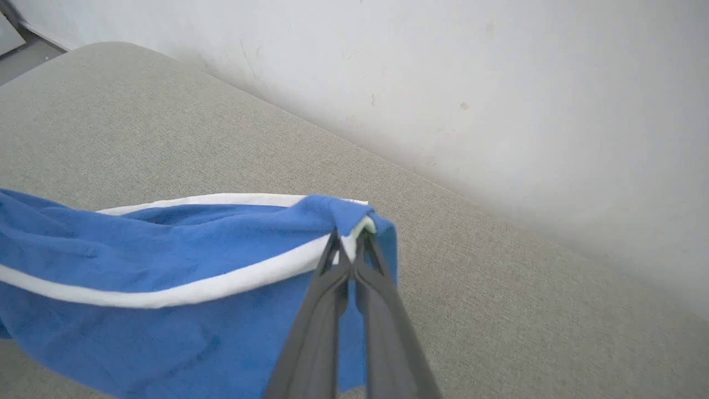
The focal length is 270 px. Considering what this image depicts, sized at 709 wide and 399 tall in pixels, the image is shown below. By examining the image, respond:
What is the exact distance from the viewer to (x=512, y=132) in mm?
336

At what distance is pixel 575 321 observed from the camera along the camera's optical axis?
0.249 m

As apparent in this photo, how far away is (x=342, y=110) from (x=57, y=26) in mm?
1159

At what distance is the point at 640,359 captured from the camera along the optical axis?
23.6 centimetres

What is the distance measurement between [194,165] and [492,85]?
351 mm

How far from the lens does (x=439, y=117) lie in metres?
0.377

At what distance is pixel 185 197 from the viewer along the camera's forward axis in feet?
0.920

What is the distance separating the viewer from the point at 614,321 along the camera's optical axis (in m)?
0.255

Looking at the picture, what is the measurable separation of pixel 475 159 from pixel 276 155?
277 millimetres

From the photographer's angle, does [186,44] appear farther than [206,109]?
Yes

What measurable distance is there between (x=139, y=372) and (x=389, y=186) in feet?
0.917

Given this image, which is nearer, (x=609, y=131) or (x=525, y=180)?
(x=609, y=131)

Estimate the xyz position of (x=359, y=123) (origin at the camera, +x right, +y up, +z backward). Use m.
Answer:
(0.011, 0.127, -0.467)

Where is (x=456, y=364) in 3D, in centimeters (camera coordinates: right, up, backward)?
(8.3, -13.3, -21.6)

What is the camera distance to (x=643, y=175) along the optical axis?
286 millimetres

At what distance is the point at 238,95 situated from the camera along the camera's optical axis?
1.332 ft

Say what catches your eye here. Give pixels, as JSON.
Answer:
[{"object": "garment", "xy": [167, 321]}]

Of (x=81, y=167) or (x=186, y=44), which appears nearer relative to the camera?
(x=81, y=167)
